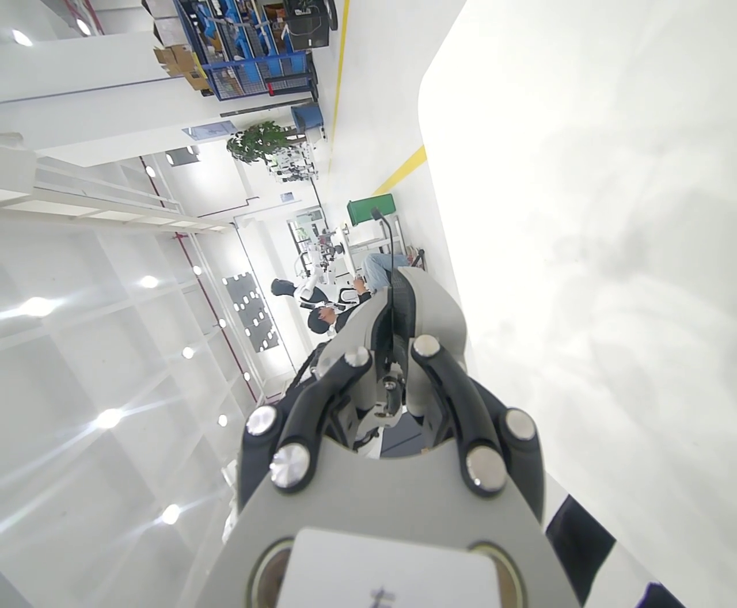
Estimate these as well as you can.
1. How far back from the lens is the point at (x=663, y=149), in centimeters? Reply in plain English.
The point at (x=663, y=149) sits 15.5 cm from the camera.
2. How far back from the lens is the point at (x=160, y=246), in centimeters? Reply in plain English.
The point at (x=160, y=246) sits 606.9 cm from the camera.
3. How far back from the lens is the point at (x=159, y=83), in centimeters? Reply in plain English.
The point at (x=159, y=83) sits 393.6 cm from the camera.
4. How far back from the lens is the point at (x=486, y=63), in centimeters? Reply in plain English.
The point at (x=486, y=63) sits 25.3 cm from the camera.
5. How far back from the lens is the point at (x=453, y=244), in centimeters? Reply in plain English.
The point at (x=453, y=244) sits 42.7 cm from the camera.
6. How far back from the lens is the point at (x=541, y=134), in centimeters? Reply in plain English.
The point at (x=541, y=134) sits 22.4 cm from the camera.
